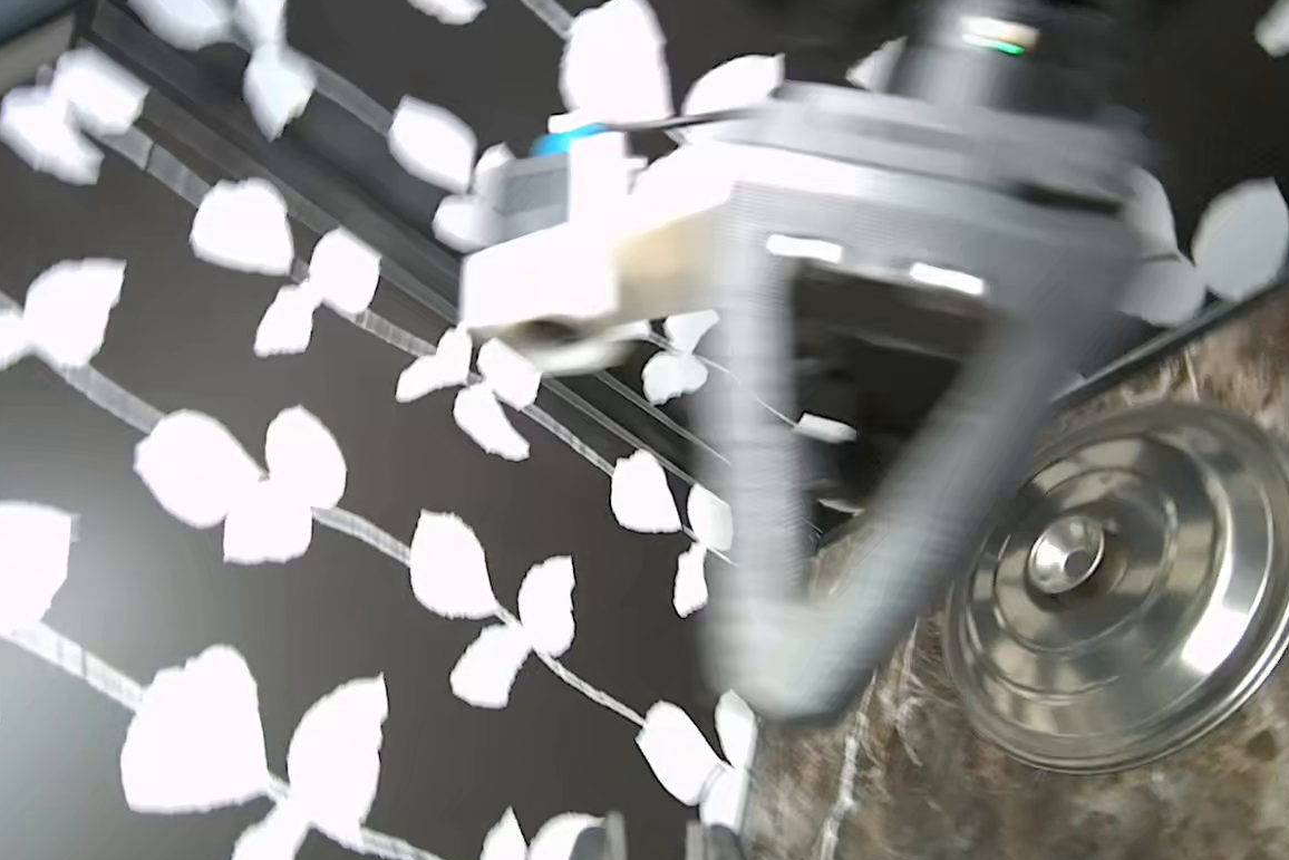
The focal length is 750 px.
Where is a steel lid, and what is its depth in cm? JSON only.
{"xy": [1134, 589], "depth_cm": 48.3}
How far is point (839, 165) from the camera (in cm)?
11.4
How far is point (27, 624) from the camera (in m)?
0.55
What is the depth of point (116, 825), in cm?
52.6
